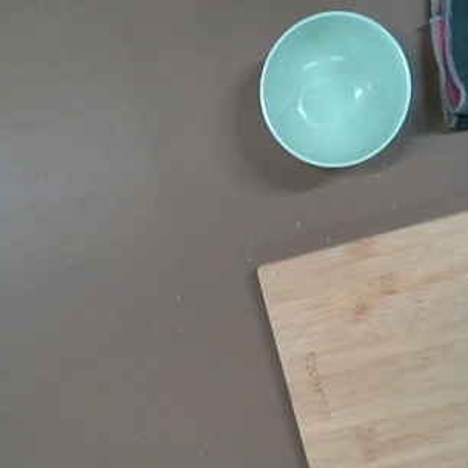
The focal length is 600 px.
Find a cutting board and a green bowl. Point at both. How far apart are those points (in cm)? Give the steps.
Cutting board: pixel (414, 342), depth ≈ 54.0 cm
Green bowl: pixel (336, 73), depth ≈ 50.4 cm
Gap in the image plane ≈ 24.4 cm
Depth gap = 54.0 − 50.4 = 3.6 cm
Total distance = √(gap in the image plane² + depth gap²) = √(24.4² + 3.6²) = 24.7 cm
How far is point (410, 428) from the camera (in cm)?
55.3
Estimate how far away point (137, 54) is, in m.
0.525
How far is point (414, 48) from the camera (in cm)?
51.6
